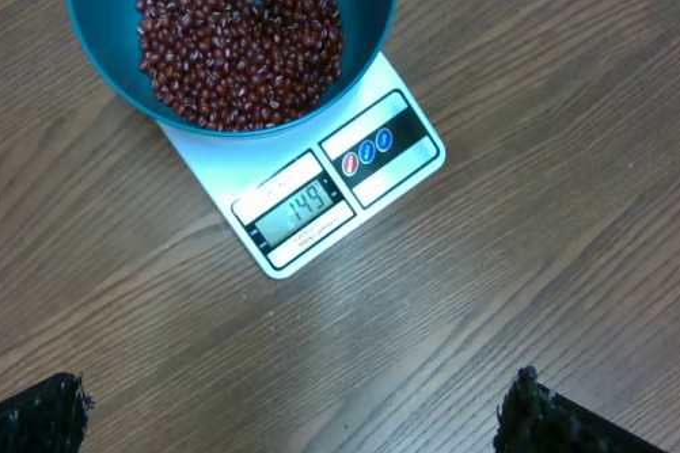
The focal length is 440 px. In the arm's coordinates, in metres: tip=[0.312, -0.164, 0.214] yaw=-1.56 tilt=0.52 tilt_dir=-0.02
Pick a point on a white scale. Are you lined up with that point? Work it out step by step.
White scale: at (296, 183)
Spot straight below the gripper: (292, 310)
Error right in the image ≈ 0.001 m
Error up in the image ≈ 0.088 m
Image right, in the arm's axes = (cos(yaw), sin(yaw)) = (cos(-1.56), sin(-1.56)) = (0.011, -1.000)
Image up, in the arm's axes = (-sin(yaw), cos(yaw)) = (1.000, 0.011)
Move = error right × image right + error up × image up = 0.001 × (0.011, -1.000) + 0.088 × (1.000, 0.011) = (0.088, 0.000) m
Goal = tip + move = (0.312, -0.164) + (0.088, 0.000) = (0.400, -0.164) m
Distance to move = √(0.088² + 0.000²) = 0.088 m
Lined up (within 0.02 m)? 0.088 ≥ 0.02, so no
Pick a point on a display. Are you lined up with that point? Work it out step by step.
Display: at (300, 209)
Spot straight below the gripper: (292, 310)
Error right in the image ≈ 0.005 m
Error up in the image ≈ 0.071 m
Image right, in the arm's axes = (cos(yaw), sin(yaw)) = (cos(-1.56), sin(-1.56)) = (0.011, -1.000)
Image up, in the arm's axes = (-sin(yaw), cos(yaw)) = (1.000, 0.011)
Move = error right × image right + error up × image up = 0.005 × (0.011, -1.000) + 0.071 × (1.000, 0.011) = (0.071, -0.004) m
Goal = tip + move = (0.312, -0.164) + (0.071, -0.004) = (0.383, -0.168) m
Distance to move = √(0.071² + (-0.004)²) = 0.071 m
Lined up (within 0.02 m)? 0.071 ≥ 0.02, so no
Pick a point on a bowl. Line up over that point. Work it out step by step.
Bowl: at (106, 18)
Spot straight below the gripper: (292, 310)
Error right in the image ≈ -0.107 m
Error up in the image ≈ 0.169 m
Image right, in the arm's axes = (cos(yaw), sin(yaw)) = (cos(-1.56), sin(-1.56)) = (0.011, -1.000)
Image up, in the arm's axes = (-sin(yaw), cos(yaw)) = (1.000, 0.011)
Move = error right × image right + error up × image up = -0.107 × (0.011, -1.000) + 0.169 × (1.000, 0.011) = (0.168, 0.109) m
Goal = tip + move = (0.312, -0.164) + (0.168, 0.109) = (0.480, -0.055) m
Distance to move = √(0.168² + 0.109²) = 0.200 m
Already lined up (within 0.02 m)? 0.200 ≥ 0.02, so no
